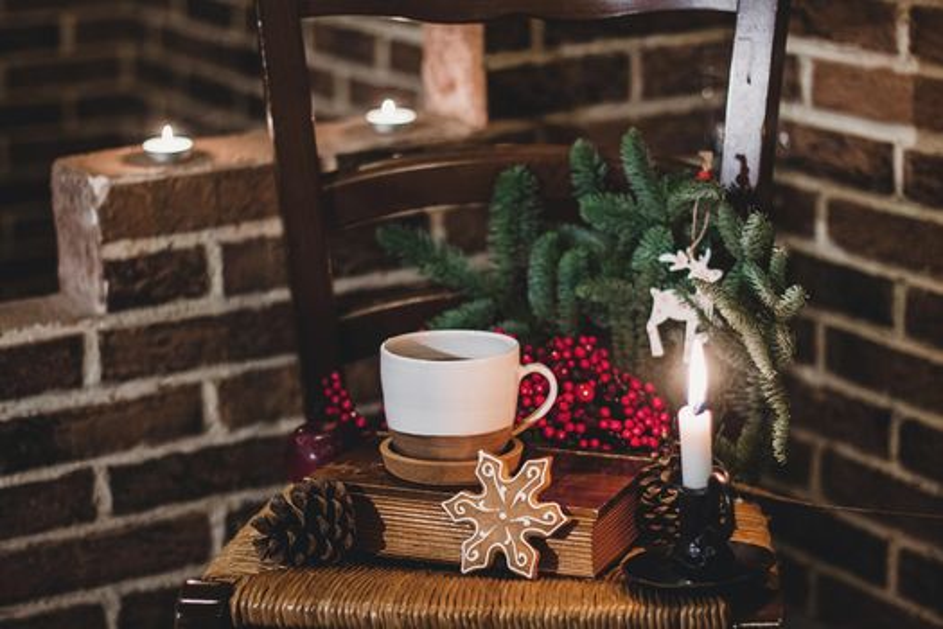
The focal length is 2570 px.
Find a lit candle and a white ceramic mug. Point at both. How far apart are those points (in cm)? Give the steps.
Lit candle: pixel (696, 425), depth ≈ 175.4 cm
White ceramic mug: pixel (455, 392), depth ≈ 184.0 cm
Difference across the image ≈ 16.6 cm
Depth difference = 184.0 - 175.4 = 8.6 cm
Total distance = √(difference across the image² + depth difference²) = √(16.6² + 8.6²) = 18.7 cm
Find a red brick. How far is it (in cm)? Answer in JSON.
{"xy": [196, 342], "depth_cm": 235.7}
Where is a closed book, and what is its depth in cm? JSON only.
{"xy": [440, 540], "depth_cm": 184.1}
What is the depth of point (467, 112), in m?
2.472
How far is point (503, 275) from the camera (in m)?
2.119
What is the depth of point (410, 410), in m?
1.859
